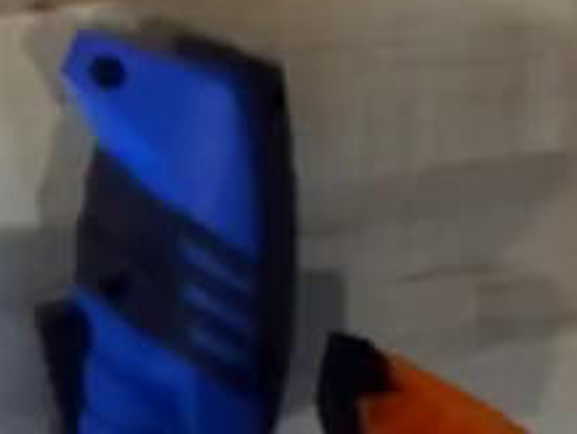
pixel [256, 286] depth from viewpoint ... 0.195 m
spatial distance pixel [304, 78] to pixel [525, 41] ... 0.049 m
pixel [243, 49] to pixel [256, 286] straight line ... 0.055 m
pixel [304, 78] depth from viewpoint ... 0.222 m
